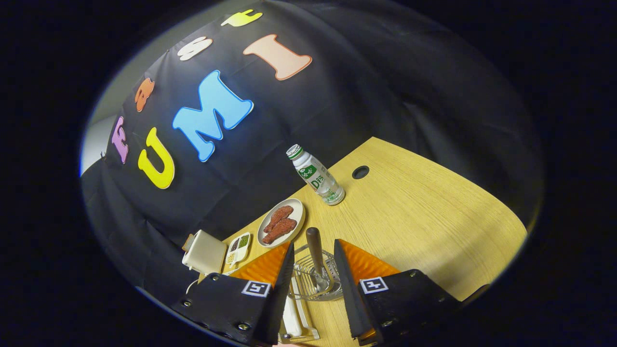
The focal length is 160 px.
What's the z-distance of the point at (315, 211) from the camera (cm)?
43.0
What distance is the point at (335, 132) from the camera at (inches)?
22.5
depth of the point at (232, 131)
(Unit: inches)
20.4
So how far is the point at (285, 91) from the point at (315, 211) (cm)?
48.6
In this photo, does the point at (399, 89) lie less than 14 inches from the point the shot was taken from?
No
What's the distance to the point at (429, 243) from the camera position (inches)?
6.6
